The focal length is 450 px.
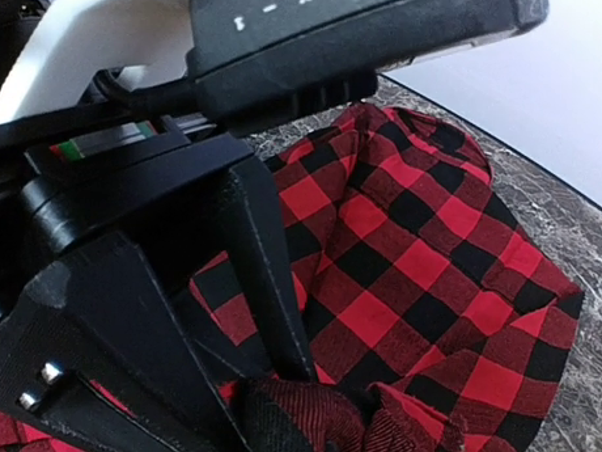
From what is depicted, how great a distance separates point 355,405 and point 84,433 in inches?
2.74

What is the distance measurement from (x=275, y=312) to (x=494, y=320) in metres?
0.307

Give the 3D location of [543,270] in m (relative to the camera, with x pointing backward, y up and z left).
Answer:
(-0.393, -0.043, -0.237)

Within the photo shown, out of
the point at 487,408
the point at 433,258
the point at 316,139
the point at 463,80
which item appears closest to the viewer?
the point at 487,408

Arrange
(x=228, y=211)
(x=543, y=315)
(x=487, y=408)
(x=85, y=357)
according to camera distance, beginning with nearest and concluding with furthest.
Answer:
(x=85, y=357), (x=228, y=211), (x=487, y=408), (x=543, y=315)

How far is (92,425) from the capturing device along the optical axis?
94 mm

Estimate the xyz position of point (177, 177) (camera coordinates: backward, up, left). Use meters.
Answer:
(-0.097, 0.011, 0.028)

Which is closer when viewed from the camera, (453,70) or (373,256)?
(373,256)

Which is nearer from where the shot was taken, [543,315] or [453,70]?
[543,315]

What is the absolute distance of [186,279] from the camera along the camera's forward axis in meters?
0.122

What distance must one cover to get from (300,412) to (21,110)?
9.0cm

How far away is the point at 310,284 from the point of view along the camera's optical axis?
1.194 feet

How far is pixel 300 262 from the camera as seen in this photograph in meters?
0.367

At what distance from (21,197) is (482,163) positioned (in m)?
0.490

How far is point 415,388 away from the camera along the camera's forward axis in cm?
30.7

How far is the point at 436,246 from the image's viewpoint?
0.410 metres

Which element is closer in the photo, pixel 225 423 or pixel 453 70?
pixel 225 423

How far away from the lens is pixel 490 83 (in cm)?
53.0

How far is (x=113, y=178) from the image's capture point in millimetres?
82

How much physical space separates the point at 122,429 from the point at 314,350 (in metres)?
0.259

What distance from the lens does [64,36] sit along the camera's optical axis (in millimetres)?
79

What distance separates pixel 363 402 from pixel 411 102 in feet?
1.727

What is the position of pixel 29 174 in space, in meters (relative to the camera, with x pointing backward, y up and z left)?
(-0.071, 0.009, 0.049)
